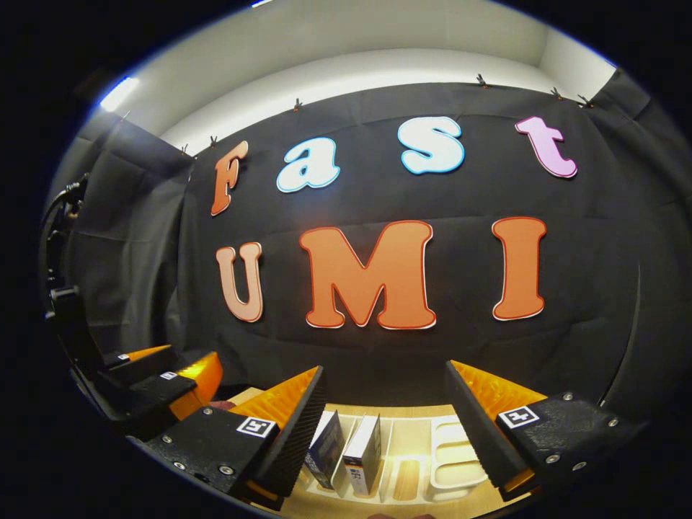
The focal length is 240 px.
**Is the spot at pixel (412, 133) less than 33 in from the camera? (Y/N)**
Y.

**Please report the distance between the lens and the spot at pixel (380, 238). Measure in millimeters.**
Approximately 554 mm.

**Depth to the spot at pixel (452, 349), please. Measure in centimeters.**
It's 51.8 cm away.

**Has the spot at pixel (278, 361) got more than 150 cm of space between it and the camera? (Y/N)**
N.

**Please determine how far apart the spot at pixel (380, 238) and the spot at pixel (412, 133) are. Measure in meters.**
About 0.383 m apart.

